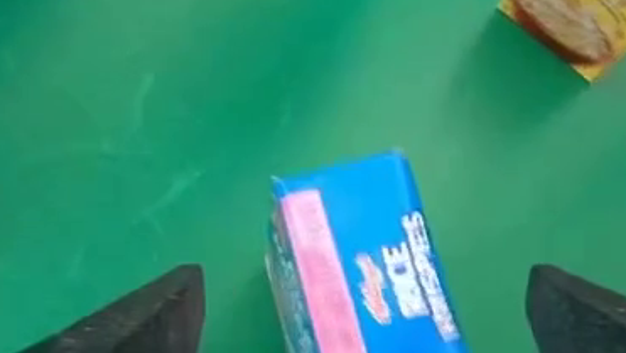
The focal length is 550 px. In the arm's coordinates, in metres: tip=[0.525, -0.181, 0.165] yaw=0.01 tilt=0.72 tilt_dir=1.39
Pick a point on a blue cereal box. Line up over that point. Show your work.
Blue cereal box: at (363, 298)
Spot straight below the gripper: (341, 309)
Offset right in the picture ~ 0.005 m
Offset up in the picture ~ 0.002 m
Picture right, in the arm's axes = (cos(yaw), sin(yaw)) = (cos(0.01), sin(0.01)) = (1.000, 0.010)
Picture up, in the arm's axes = (-sin(yaw), cos(yaw)) = (-0.010, 1.000)
Move = offset right * picture right + offset up * picture up = 0.005 * (1.000, 0.010) + 0.002 * (-0.010, 1.000) = (0.005, 0.002) m
Target = tip + move = (0.525, -0.181) + (0.005, 0.002) = (0.530, -0.179) m
Length of the move = sqrt(0.005**2 + 0.002**2) = 0.005 m
Lined up already (within 0.02 m)? 0.005 < 0.02, so yes
